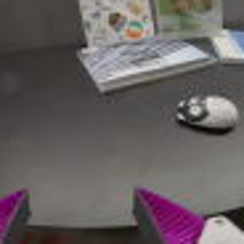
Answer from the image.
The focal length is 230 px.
- Depth of point (160, 9) from the viewer?
- About 60.2 cm.
- Point (73, 48) closer than 40 cm to the lens?
- Nope.
- What's the camera depth reading for point (184, 147)?
- About 33.4 cm.
- checking depth order, point (107, 229) or point (186, 118) nearer the camera?
- Point (107, 229).
